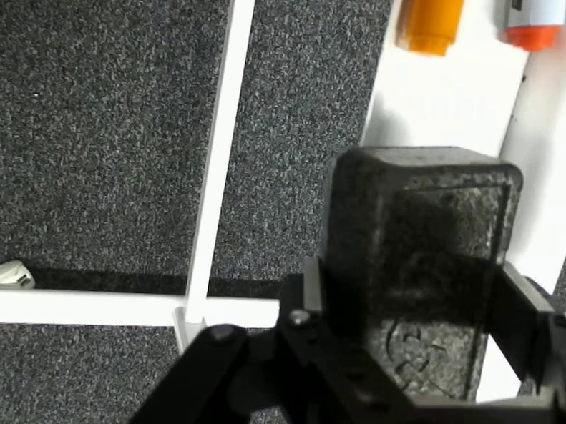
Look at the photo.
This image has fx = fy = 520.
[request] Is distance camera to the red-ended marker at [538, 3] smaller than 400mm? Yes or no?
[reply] yes
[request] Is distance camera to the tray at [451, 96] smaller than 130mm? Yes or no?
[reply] no
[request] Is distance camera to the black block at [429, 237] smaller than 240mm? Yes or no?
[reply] yes
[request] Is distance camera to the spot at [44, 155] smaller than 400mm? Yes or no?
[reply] no
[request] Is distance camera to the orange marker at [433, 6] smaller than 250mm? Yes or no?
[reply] yes
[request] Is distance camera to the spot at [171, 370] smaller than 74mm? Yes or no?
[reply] no
